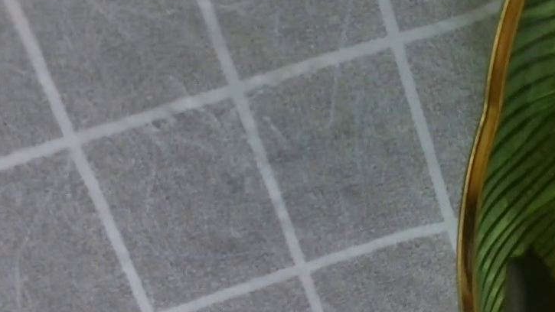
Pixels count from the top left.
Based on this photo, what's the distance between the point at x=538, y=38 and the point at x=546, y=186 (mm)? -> About 34mm.
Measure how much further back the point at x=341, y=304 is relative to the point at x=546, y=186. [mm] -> About 28mm.
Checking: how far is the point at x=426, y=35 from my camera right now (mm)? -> About 159mm.
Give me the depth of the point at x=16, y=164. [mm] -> About 168mm.
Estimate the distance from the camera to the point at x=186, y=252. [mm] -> About 173mm.
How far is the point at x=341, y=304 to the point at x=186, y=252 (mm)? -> About 41mm.
